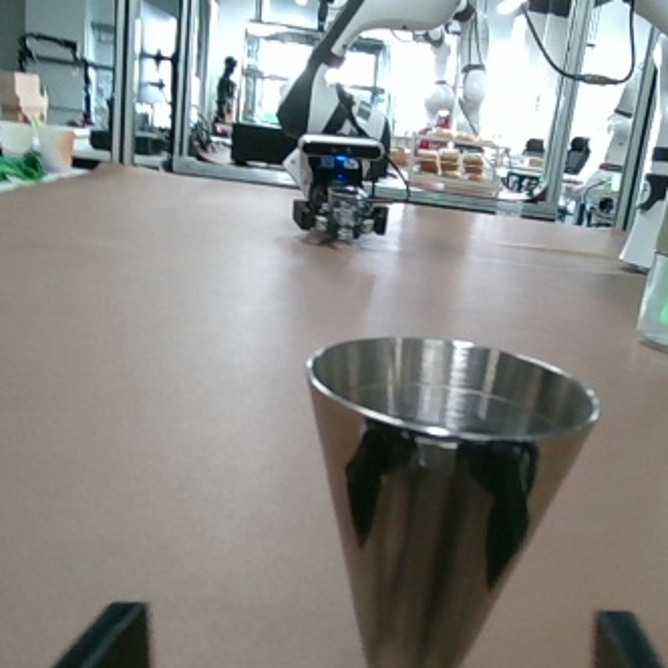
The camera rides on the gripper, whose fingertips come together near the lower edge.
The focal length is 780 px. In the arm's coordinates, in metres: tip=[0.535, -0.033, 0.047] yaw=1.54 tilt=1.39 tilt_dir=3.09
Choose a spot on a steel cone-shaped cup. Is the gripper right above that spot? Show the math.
Steel cone-shaped cup: at (453, 508)
Spot straight below the gripper: (371, 649)
Error right in the image ~ 0.013 m
Error up in the image ~ 0.005 m
Image right, in the arm's axes = (cos(yaw), sin(yaw)) = (cos(1.54), sin(1.54)) = (0.031, 1.000)
Image up, in the arm's axes = (-sin(yaw), cos(yaw)) = (-1.000, 0.031)
Move = error right * image right + error up * image up = 0.013 * (0.031, 1.000) + 0.005 * (-1.000, 0.031) = (-0.005, 0.013) m
Goal = tip + move = (0.535, -0.033) + (-0.005, 0.013) = (0.530, -0.020) m
Length of the move = sqrt((-0.005)**2 + 0.013**2) = 0.014 m
Lined up (within 0.02 m)? 0.014 < 0.02, so yes
